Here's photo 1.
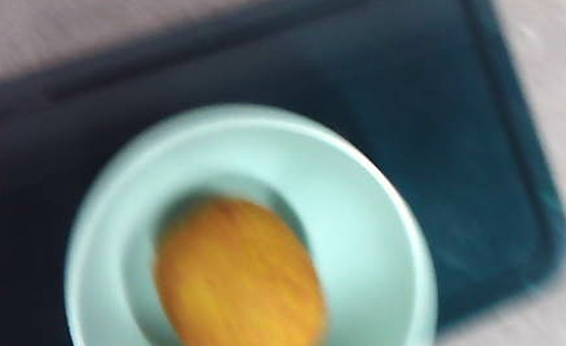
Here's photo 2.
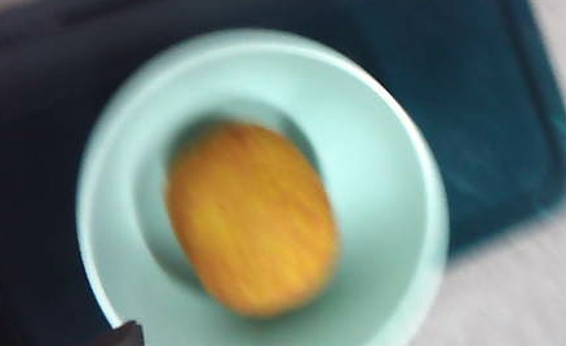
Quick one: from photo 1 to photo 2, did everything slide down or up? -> up
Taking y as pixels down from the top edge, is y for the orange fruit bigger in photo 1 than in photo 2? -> yes
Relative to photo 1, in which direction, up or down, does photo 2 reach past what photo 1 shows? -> down
